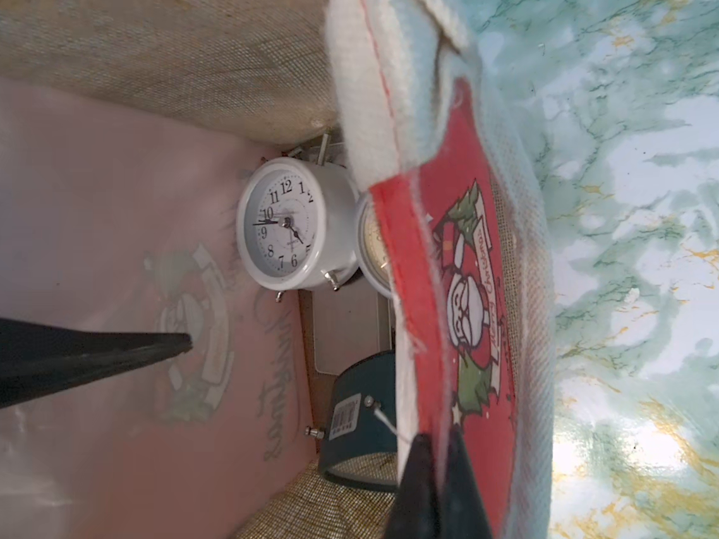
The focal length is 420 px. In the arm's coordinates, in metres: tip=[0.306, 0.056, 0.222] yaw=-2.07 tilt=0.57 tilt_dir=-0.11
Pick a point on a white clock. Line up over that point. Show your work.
White clock: at (297, 201)
Going straight down, the gripper lands at: (491, 313)
Gap right in the image ≈ -0.122 m
Gap up in the image ≈ 0.071 m
Image right, in the arm's axes = (cos(yaw), sin(yaw)) = (cos(-2.07), sin(-2.07)) = (-0.479, -0.878)
Image up, in the arm's axes = (-sin(yaw), cos(yaw)) = (0.878, -0.479)
Move = gap right · image right + gap up · image up = -0.122 · (-0.479, -0.878) + 0.071 · (0.878, -0.479) = (0.121, 0.073) m
Goal = tip + move = (0.306, 0.056) + (0.121, 0.073) = (0.427, 0.129) m
Distance to move = √(0.121² + 0.073²) = 0.141 m
Lined up before the move (within 0.02 m)? 0.141 ≥ 0.02, so no
